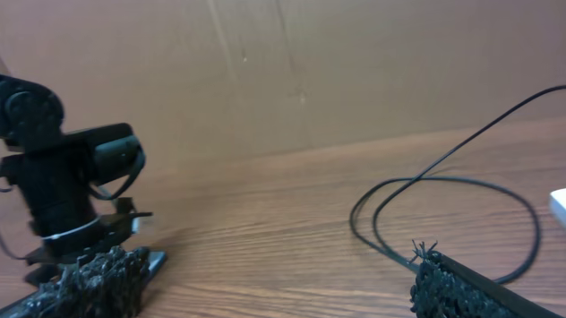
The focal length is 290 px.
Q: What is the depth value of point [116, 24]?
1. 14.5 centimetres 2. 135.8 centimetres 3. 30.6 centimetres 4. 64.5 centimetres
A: 4
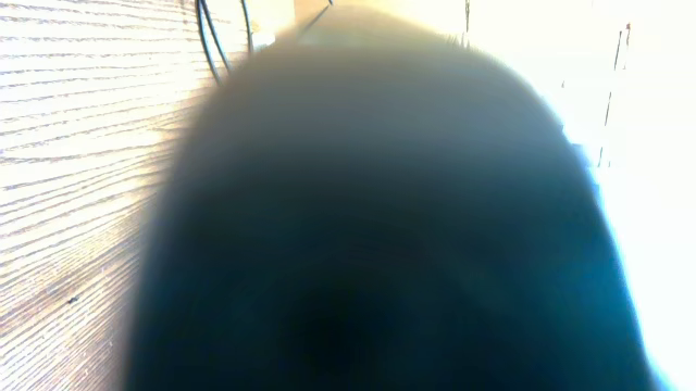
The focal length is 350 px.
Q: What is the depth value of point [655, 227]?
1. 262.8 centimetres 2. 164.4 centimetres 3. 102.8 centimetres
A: 3
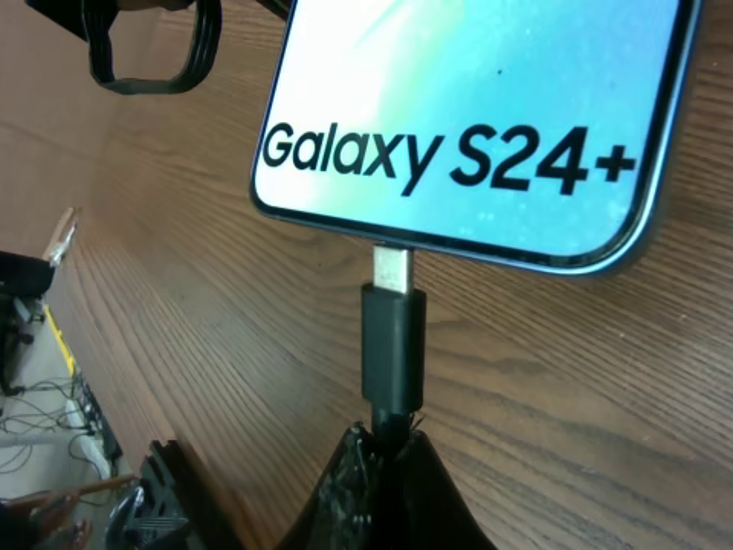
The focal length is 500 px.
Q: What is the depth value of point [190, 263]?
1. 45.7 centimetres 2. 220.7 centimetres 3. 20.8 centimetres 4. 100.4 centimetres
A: 1
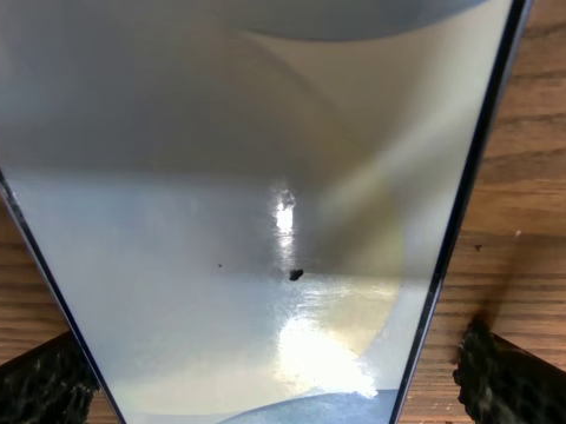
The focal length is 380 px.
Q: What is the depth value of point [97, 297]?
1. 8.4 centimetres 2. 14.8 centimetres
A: 1
